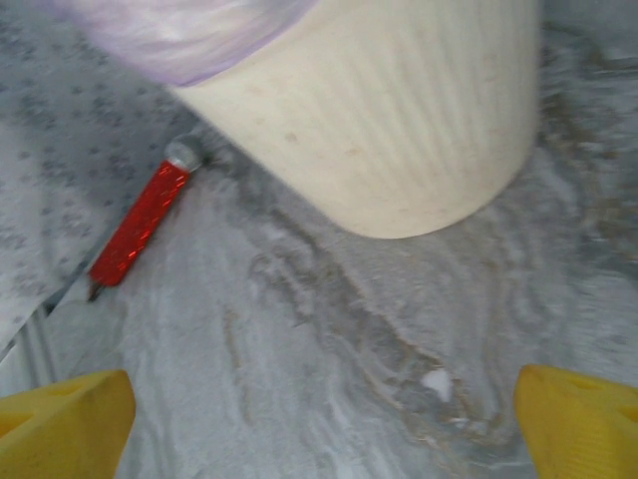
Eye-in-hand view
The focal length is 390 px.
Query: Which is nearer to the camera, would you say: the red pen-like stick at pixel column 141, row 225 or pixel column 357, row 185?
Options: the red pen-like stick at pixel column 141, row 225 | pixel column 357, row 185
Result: pixel column 357, row 185
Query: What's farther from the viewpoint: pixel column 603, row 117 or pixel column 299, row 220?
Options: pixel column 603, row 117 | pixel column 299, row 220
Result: pixel column 299, row 220
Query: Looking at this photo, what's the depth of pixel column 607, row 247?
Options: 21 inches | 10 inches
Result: 10 inches
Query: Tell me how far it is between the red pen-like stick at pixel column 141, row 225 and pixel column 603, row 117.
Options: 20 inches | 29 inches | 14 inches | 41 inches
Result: 20 inches
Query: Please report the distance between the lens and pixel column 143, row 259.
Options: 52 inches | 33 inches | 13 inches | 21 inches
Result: 21 inches
